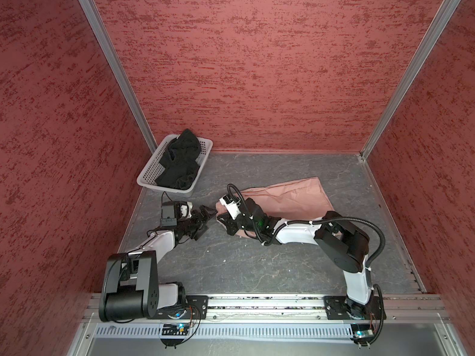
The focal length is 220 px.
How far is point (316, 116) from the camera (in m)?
1.077
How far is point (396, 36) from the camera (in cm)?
81.2
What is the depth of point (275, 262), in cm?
85.8
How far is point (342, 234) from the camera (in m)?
0.554
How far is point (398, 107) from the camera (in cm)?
100.8
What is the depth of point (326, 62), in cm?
88.0
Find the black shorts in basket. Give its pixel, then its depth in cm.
(183, 150), 110.8 cm
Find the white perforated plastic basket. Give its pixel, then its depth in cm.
(205, 144), 116.3 cm
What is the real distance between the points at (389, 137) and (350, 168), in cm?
23.2
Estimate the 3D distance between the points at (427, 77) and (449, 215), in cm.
52.4
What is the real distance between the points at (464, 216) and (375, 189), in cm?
46.3
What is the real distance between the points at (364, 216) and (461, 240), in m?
0.334
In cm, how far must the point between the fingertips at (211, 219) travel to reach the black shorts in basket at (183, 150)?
40.5
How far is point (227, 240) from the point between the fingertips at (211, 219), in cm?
11.1
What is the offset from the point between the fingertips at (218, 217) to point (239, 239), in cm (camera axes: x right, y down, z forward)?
8.3, 10.3, 4.6
